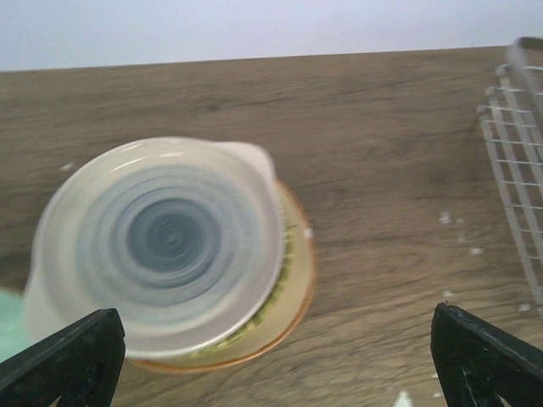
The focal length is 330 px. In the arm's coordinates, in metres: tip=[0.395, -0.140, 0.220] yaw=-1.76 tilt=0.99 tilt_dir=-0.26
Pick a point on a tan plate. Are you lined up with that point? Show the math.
Tan plate: pixel (289, 309)
Where the gripper would land, going straight down: (253, 381)
Offset right in the image ≈ 0.027 m
Offset up in the image ≈ 0.050 m
Image right, in the arm's axes = (cos(yaw), sin(yaw)) = (cos(-1.76), sin(-1.76)) = (-0.188, -0.982)
Image up, in the arm's axes = (-sin(yaw), cos(yaw)) = (0.982, -0.188)
Move = offset right · image right + offset up · image up = 0.027 · (-0.188, -0.982) + 0.050 · (0.982, -0.188) = (0.044, -0.036) m
Target = tip + move = (0.395, -0.140) + (0.044, -0.036) = (0.439, -0.176) m
Distance to move = √(0.044² + (-0.036)²) = 0.057 m
Lined up (within 0.02 m)? 0.057 ≥ 0.02, so no
